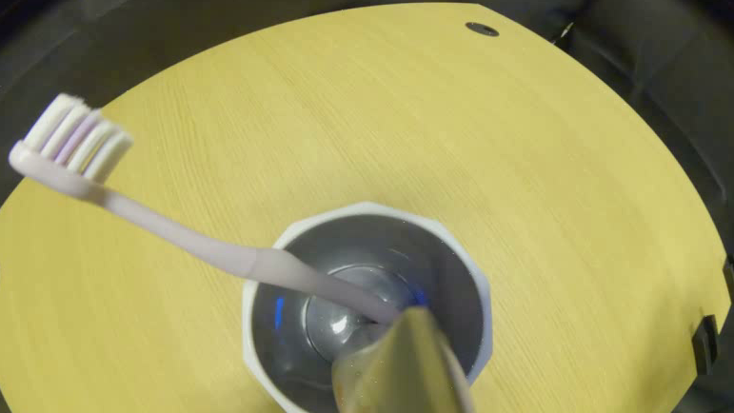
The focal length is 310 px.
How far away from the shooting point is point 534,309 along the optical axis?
0.701 feet

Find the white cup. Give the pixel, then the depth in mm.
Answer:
(289, 240), 99 mm

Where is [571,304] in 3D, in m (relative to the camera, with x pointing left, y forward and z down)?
(-0.189, 0.216, 0.090)

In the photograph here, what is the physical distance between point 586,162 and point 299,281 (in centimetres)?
36.3

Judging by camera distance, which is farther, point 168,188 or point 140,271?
point 168,188

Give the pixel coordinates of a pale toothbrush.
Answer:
(172, 232)

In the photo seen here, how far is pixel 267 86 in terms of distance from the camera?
32.5 centimetres

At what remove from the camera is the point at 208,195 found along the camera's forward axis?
253 millimetres

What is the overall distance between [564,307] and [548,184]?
14.1cm

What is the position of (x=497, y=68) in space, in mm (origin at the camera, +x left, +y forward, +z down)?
(-181, 362, -235)

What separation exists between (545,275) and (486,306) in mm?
180

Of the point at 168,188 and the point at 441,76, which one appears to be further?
the point at 441,76

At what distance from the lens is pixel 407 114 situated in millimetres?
303

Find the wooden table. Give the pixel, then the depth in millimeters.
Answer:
(515, 156), 285 millimeters

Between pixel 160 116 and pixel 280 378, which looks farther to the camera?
pixel 160 116

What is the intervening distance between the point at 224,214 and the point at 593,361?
37.9 centimetres

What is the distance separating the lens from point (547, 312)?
0.698ft

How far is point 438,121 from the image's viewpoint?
0.986ft

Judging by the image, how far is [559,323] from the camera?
0.21 meters

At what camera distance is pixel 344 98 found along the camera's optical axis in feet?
1.03
